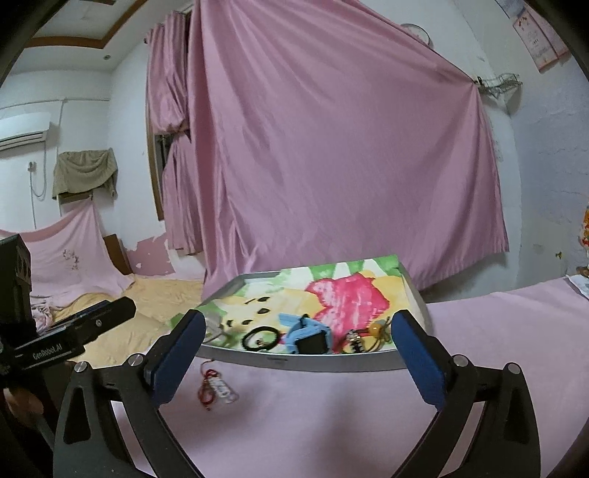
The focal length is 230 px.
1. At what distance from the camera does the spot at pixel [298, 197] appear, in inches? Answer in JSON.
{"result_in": 41.1}
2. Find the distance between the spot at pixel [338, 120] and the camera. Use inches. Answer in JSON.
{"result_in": 36.4}
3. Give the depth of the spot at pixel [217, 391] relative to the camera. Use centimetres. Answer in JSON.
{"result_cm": 20.8}
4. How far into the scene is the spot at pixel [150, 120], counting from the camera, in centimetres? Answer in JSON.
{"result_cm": 142.4}
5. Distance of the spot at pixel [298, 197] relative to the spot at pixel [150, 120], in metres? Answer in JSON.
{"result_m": 1.591}
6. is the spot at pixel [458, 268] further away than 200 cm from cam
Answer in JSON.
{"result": false}
